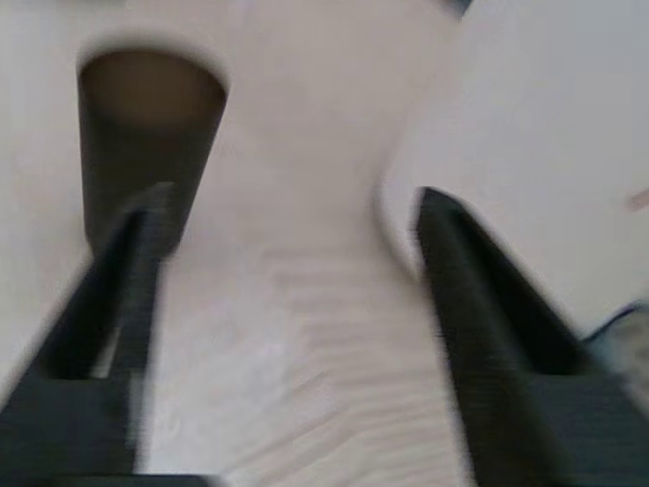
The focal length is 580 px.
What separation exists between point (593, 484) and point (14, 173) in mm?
363

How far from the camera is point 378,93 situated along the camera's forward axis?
544 mm

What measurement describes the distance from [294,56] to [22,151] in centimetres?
28.1

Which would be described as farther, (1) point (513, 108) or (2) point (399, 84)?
(2) point (399, 84)

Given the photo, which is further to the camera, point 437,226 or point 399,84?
point 399,84

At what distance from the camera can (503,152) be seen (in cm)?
32.8

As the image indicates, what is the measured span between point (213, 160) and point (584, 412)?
0.360 m

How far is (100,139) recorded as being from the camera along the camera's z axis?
0.272 m

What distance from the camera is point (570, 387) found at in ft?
0.274

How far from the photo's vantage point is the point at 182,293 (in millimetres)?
325

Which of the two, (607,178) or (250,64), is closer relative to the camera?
(607,178)

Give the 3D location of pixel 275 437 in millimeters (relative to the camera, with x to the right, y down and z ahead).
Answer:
(-25, 97, 288)

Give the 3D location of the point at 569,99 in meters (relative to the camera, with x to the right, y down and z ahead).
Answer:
(0.115, -0.069, 0.293)

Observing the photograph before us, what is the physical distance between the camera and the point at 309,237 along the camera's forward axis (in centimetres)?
38.8

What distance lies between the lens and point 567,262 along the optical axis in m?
0.333

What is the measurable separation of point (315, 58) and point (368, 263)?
25.5 cm

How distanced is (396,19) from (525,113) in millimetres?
405

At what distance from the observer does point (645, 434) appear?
78mm

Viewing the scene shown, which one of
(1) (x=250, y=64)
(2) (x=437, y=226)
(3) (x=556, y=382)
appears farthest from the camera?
(1) (x=250, y=64)

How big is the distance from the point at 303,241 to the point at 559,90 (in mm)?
171

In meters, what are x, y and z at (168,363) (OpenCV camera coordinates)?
(-0.082, 0.063, 0.294)

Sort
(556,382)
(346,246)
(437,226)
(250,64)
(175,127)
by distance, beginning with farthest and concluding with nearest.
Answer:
(250,64) > (346,246) > (175,127) > (437,226) > (556,382)

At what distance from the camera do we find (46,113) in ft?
1.275
